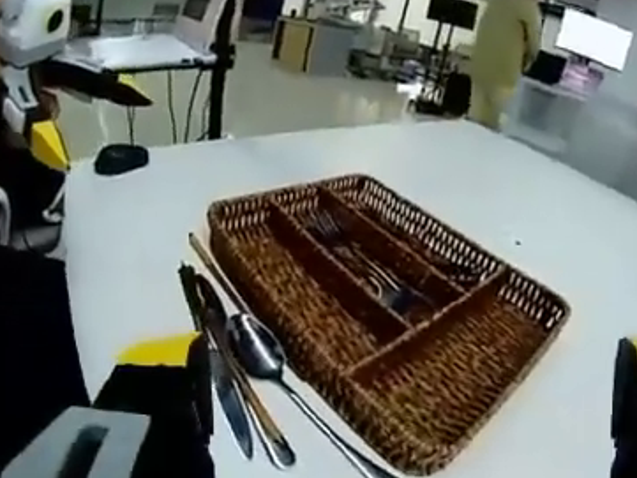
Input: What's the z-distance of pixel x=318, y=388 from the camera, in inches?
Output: 11.7 in
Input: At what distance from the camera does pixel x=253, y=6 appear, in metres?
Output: 5.245 m
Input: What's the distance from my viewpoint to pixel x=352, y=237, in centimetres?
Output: 47.7 cm
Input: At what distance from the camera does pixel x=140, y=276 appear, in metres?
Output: 0.382 m
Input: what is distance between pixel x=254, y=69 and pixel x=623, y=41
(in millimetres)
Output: 4505 mm
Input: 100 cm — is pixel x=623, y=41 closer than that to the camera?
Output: no
